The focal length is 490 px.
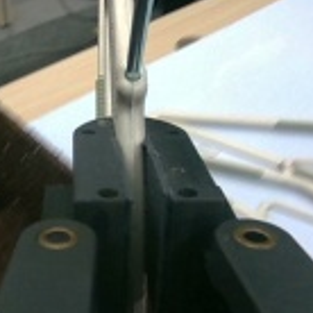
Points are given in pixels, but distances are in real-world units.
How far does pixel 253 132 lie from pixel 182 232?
43.1 centimetres

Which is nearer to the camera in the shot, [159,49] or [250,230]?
[250,230]

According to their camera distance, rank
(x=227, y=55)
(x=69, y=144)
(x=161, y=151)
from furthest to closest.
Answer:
(x=227, y=55)
(x=69, y=144)
(x=161, y=151)

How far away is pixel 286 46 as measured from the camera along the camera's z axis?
60.7 cm

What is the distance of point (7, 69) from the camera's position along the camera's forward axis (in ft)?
5.221

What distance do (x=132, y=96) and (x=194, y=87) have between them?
44.6cm

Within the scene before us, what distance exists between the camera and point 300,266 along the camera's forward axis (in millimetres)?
70

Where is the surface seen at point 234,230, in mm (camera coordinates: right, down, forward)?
(11, 11, 77)

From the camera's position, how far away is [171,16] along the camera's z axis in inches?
26.34

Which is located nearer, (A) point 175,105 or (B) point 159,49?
(A) point 175,105

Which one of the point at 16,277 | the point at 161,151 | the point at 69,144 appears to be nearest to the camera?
the point at 16,277

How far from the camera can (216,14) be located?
67.5cm

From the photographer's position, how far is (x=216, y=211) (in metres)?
0.081

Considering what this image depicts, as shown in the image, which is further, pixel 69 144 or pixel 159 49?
pixel 159 49

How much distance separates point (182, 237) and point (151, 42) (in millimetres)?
568

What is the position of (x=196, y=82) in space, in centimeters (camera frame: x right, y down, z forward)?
(4.2, -8.2, 55.4)

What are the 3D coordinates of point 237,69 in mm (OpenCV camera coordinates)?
(90, -100, 574)

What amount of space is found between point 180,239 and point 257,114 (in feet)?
1.490

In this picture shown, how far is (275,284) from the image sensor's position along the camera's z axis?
0.216 ft

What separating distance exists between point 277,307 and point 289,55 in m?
0.567

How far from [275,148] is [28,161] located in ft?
0.798

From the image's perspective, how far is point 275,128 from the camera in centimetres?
50.8

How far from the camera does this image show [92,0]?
1907mm
